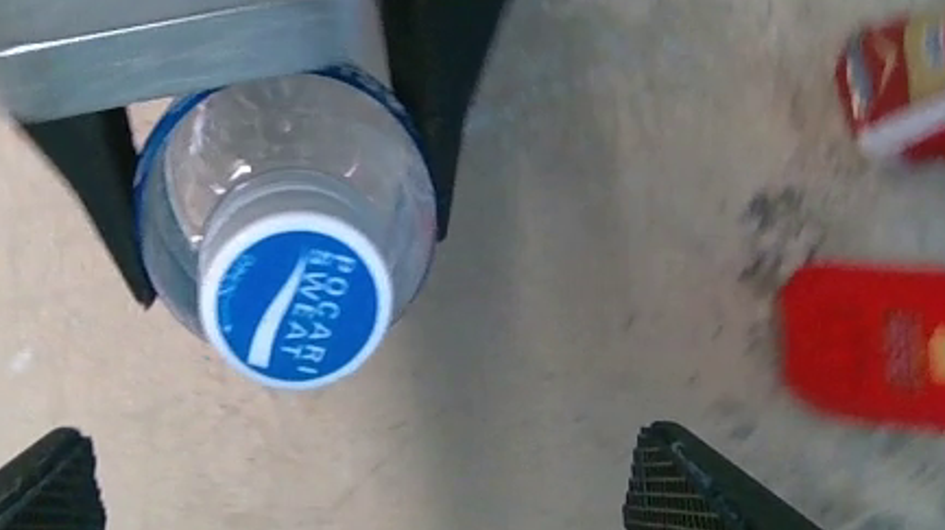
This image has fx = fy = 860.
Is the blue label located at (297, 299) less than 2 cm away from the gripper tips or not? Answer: No
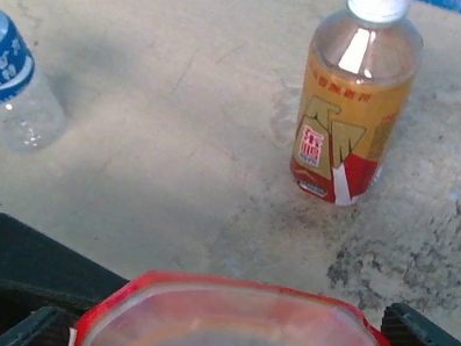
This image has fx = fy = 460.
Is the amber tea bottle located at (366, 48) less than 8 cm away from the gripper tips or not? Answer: No
